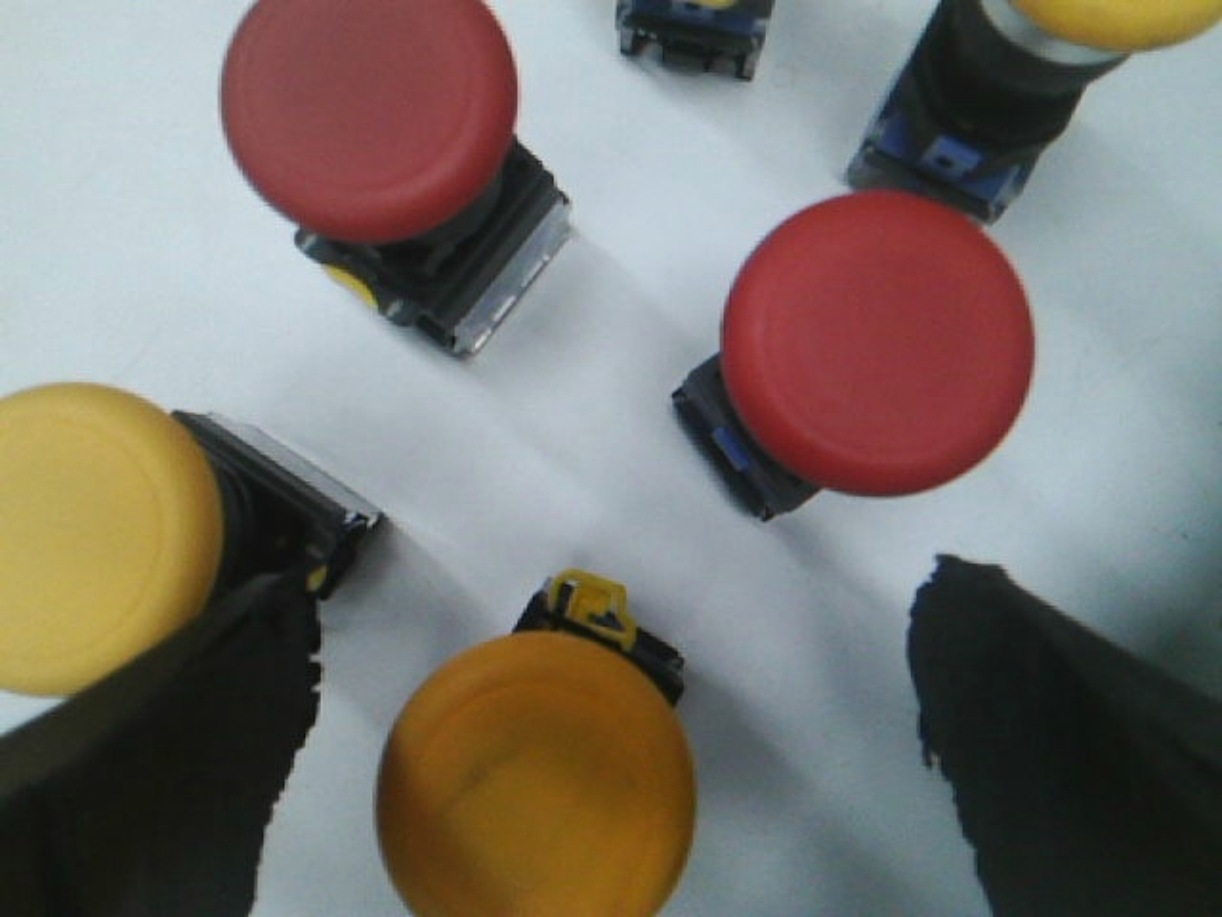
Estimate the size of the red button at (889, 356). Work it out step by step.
Actual size ≈ 3.7 cm
Opposite edges: (769, 236), (986, 454)
Apparent size = √((986 - 769)² + (454 - 236)²) = 308 px
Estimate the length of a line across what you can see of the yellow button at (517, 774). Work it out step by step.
Actual size ≈ 3.7 cm
Opposite edges: (380, 774), (692, 774)
Apparent size = 692 - 380 = 312 px
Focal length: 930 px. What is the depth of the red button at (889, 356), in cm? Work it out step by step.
Distance from the camera = focal length · actual size / apparent size = 930 · 3.7 / 308 = 11.2 cm
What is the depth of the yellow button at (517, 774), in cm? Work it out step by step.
Distance from the camera = focal length · actual size / apparent size = 930 · 3.7 / 312 = 11.0 cm
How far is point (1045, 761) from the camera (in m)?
0.087
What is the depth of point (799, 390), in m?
0.113
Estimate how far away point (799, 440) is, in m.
0.113
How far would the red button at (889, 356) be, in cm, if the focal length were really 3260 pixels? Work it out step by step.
Distance from the camera = focal length · actual size / apparent size = 3260 · 3.7 / 308 = 39.2 cm
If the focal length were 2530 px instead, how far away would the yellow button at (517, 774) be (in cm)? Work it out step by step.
Distance from the camera = focal length · actual size / apparent size = 2530 · 3.7 / 312 = 30.0 cm
